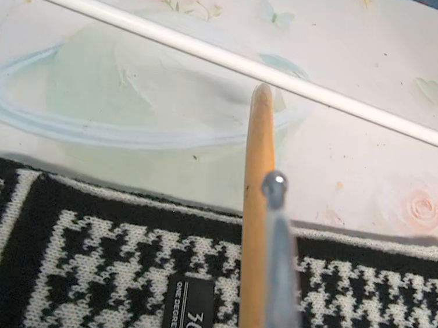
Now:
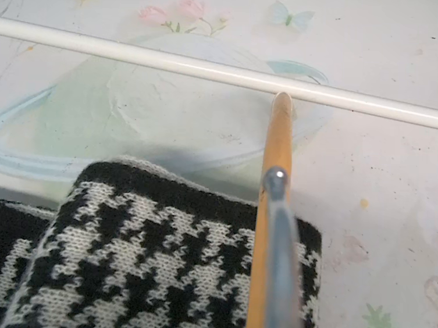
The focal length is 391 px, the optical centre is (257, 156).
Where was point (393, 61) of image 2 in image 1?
[357, 69]
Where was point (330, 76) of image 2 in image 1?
[310, 74]
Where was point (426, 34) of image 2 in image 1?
[380, 49]
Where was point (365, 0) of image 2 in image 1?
[333, 11]
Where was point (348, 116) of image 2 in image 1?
[325, 111]
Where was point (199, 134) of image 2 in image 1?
[206, 112]
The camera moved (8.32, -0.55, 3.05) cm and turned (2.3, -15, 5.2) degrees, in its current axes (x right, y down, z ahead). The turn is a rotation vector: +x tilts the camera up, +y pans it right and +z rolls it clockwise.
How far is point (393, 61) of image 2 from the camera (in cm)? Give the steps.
Same point in image 1: (357, 69)
Lens distortion: small, but non-square pixels can throw off triangulation
Estimated depth ≈ 35.5 cm
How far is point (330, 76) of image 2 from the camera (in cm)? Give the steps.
Same point in image 1: (310, 74)
Lens distortion: small, but non-square pixels can throw off triangulation
Estimated depth ≈ 33.8 cm
